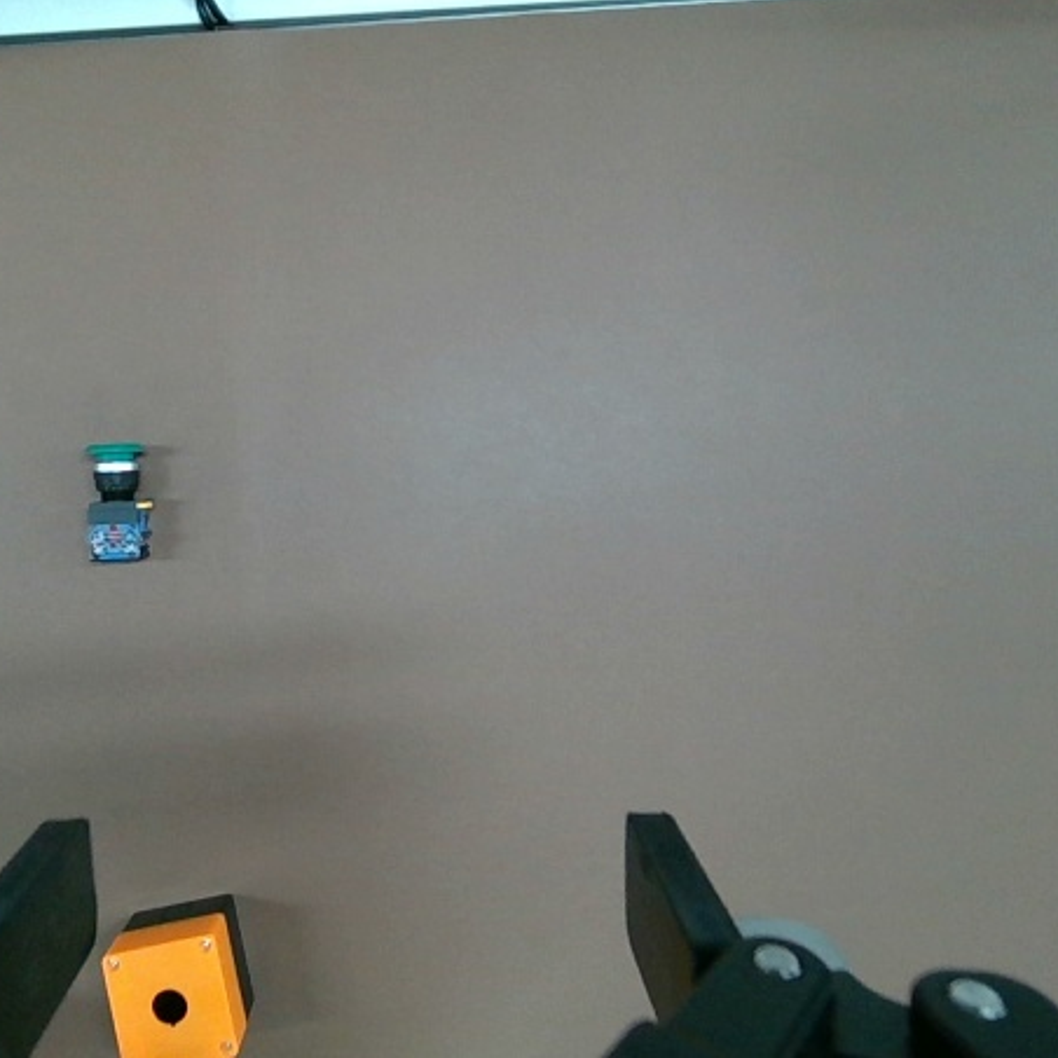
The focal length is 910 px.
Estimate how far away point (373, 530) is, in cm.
62.5
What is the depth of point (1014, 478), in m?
0.63
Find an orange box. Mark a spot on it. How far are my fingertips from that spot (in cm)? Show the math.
Where the fingertips would meet: at (360, 829), depth ~ 16.4 cm
Orange box: at (176, 981), depth ~ 55.8 cm
Forward = object depth - fingertip depth = 55.8 - 16.4 = 39.4 cm
Right of the fingertips ~ -14.0 cm
Down from the fingertips ~ 23.9 cm
Straight-line distance = sqrt(forward**2 + right**2 + down**2) = sqrt(39.4**2 + (-14.0)**2 + 23.9**2) = 48.2 cm
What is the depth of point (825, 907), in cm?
62.3
